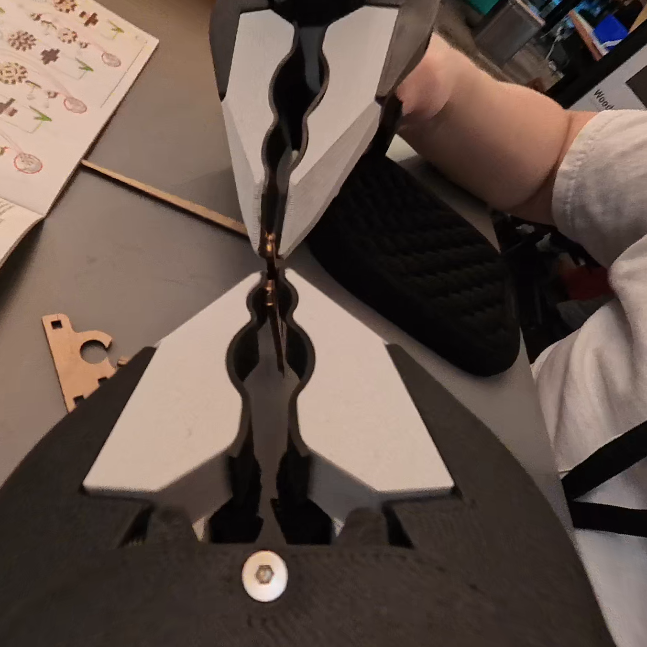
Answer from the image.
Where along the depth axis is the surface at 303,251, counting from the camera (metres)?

About 0.224 metres.

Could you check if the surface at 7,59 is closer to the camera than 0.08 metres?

No.

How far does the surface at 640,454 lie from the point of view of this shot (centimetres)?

About 25.0 centimetres.

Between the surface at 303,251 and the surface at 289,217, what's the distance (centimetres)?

About 9.0 centimetres.

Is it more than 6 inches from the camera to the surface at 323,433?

No.

